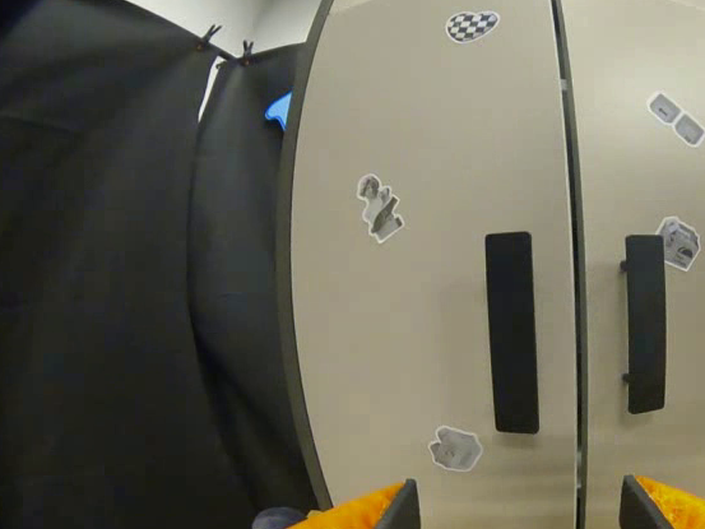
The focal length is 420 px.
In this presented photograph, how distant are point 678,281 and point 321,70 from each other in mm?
374

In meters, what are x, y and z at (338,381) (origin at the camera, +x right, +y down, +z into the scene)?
(-0.016, 0.105, 0.322)

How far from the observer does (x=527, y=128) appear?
0.853ft

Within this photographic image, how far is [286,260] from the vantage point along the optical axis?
35.3 centimetres

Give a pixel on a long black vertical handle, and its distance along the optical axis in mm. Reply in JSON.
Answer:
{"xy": [511, 332], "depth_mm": 247}

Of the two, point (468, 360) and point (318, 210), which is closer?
point (468, 360)

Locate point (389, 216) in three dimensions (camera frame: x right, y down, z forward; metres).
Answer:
(0.026, -0.041, 0.304)

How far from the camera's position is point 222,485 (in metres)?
0.83

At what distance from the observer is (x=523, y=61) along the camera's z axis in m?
0.26

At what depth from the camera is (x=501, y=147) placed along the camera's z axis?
0.877 ft

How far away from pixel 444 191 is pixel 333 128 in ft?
0.41

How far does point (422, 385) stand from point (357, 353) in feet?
0.19

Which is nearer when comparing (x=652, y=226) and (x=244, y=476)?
(x=652, y=226)

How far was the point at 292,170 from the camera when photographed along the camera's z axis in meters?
0.36

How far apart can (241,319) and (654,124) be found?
85.0cm

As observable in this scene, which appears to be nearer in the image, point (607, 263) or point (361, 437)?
point (607, 263)

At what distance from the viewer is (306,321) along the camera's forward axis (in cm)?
33.9

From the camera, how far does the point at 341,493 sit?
32.3 centimetres
